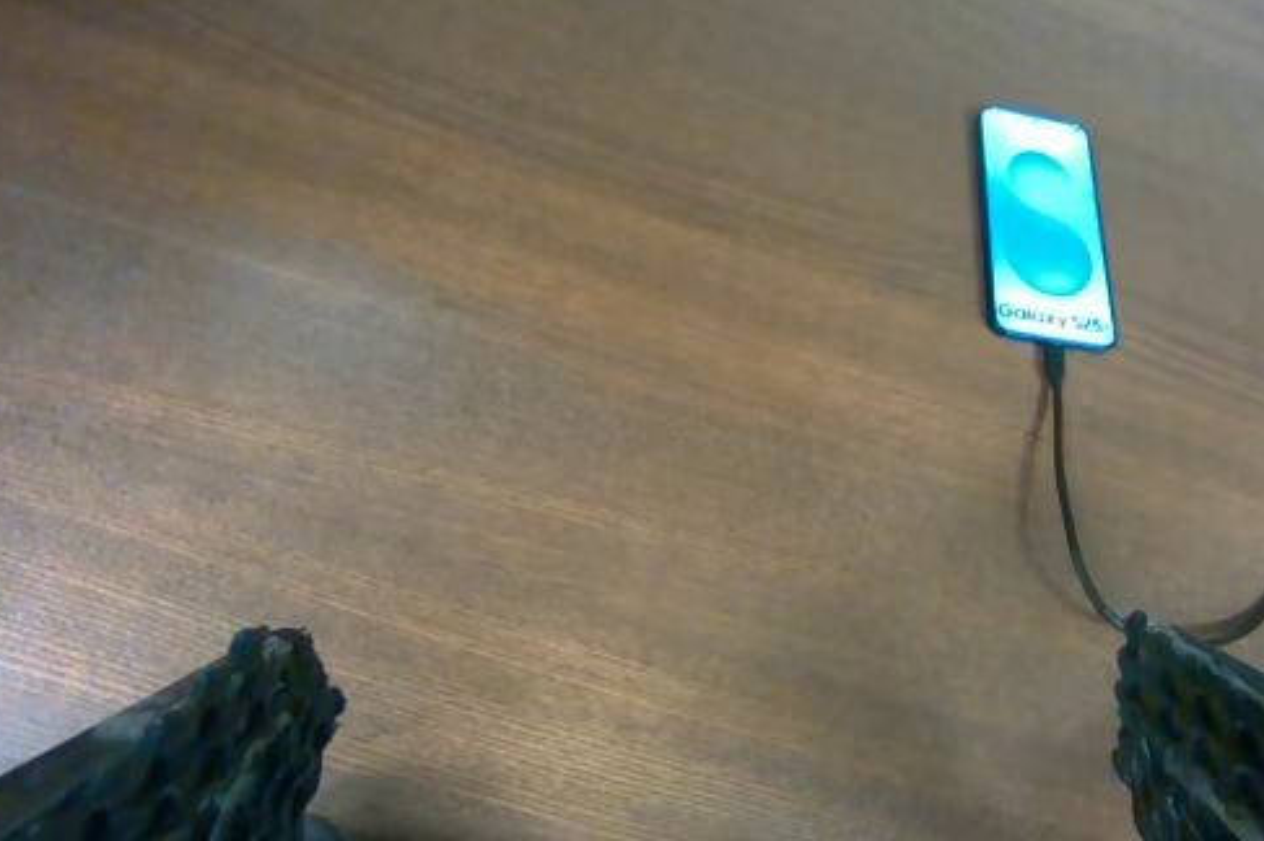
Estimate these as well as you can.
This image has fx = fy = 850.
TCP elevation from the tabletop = 11 inches.
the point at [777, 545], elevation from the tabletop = 0 inches.
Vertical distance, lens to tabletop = 15 inches.
